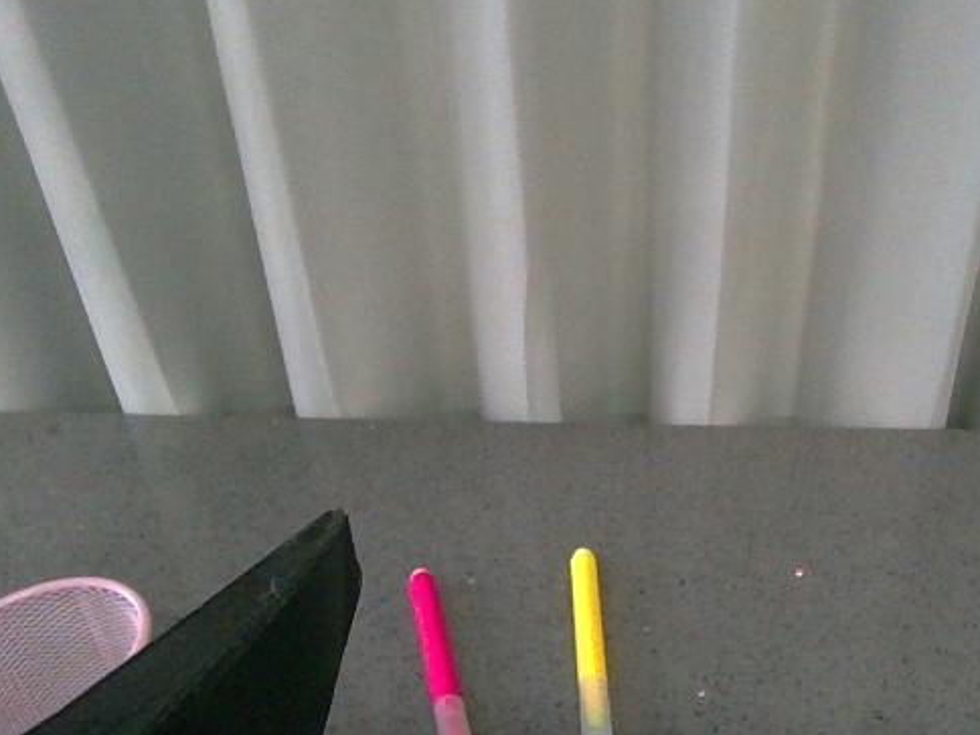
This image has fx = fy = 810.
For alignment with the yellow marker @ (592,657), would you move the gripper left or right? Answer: left
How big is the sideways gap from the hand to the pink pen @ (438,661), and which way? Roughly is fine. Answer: left 10 cm
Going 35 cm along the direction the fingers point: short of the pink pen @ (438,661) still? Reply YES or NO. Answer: NO
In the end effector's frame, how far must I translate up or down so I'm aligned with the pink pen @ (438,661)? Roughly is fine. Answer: down 28 cm
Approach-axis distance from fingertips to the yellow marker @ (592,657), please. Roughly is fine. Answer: 22 cm
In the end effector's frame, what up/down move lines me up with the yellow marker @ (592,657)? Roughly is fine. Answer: down 28 cm
